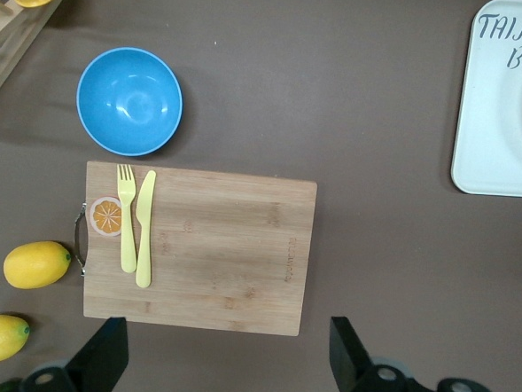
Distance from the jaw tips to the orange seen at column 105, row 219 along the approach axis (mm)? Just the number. 325
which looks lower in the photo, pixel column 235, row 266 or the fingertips the fingertips
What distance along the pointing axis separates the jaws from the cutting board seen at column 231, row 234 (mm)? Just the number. 332
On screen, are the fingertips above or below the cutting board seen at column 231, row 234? below
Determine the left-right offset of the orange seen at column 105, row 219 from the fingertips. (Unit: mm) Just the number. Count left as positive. 199
